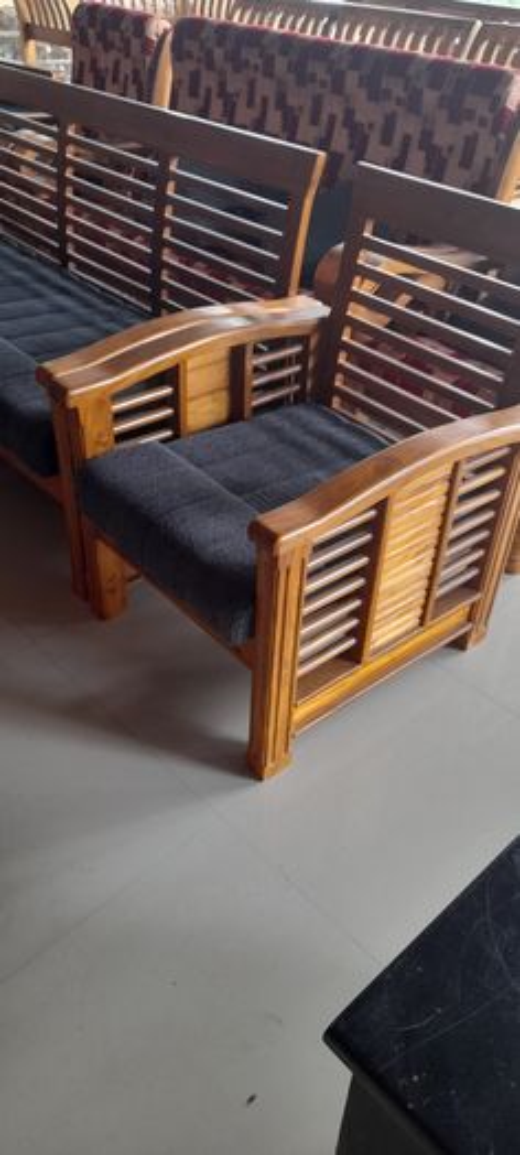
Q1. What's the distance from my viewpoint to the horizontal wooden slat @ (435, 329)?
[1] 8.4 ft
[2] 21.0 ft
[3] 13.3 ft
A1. 1

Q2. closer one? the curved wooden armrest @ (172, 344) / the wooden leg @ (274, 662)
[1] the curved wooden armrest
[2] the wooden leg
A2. 2

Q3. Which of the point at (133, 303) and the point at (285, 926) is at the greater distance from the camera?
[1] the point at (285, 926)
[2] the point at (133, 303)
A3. 2

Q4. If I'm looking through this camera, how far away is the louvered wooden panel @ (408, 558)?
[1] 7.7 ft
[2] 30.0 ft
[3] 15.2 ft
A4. 1

